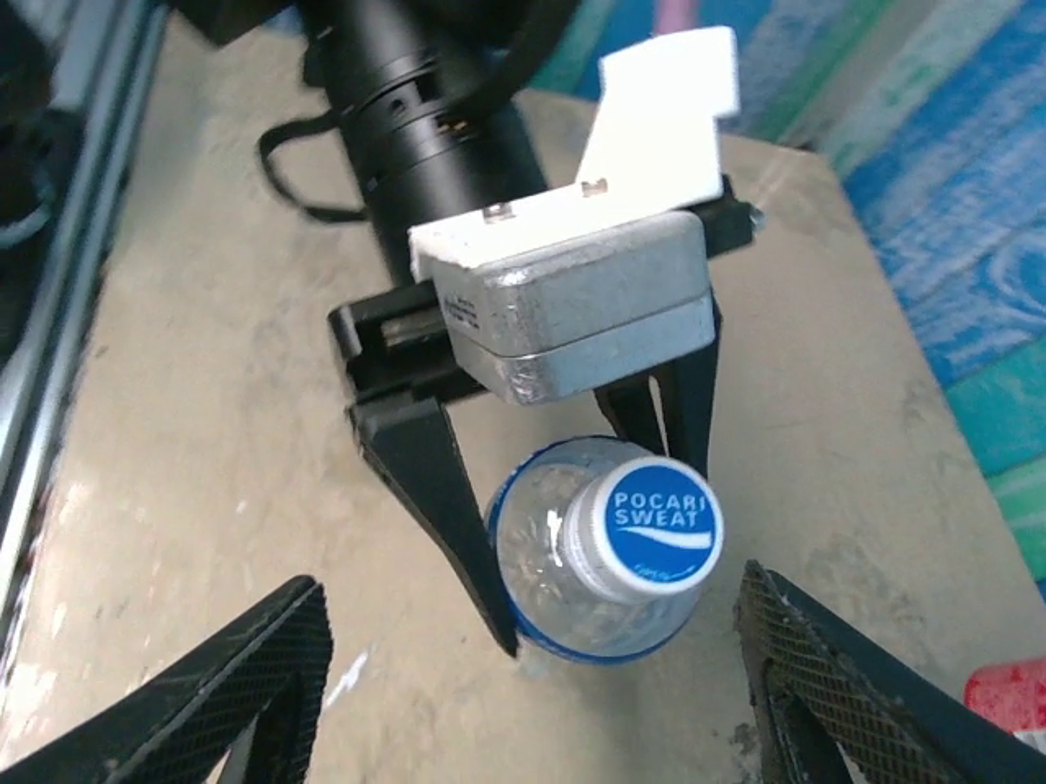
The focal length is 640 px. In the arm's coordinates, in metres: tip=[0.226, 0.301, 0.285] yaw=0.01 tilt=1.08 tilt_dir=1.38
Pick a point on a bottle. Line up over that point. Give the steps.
Bottle: at (556, 582)
Spot straight below the gripper: (343, 733)
Gap right in the picture ≈ 0.030 m
Gap up in the picture ≈ 0.023 m
Picture right, in the arm's axes = (cos(yaw), sin(yaw)) = (cos(0.01), sin(0.01)) = (1.000, 0.010)
Picture up, in the arm's axes = (-sin(yaw), cos(yaw)) = (-0.010, 1.000)
Move = gap right × picture right + gap up × picture up = 0.030 × (1.000, 0.010) + 0.023 × (-0.010, 1.000) = (0.030, 0.023) m
Target = tip + move = (0.226, 0.301) + (0.030, 0.023) = (0.256, 0.324) m
Distance to move = √(0.030² + 0.023²) = 0.038 m
Lined up already (within 0.02 m)? 0.038 ≥ 0.02, so no
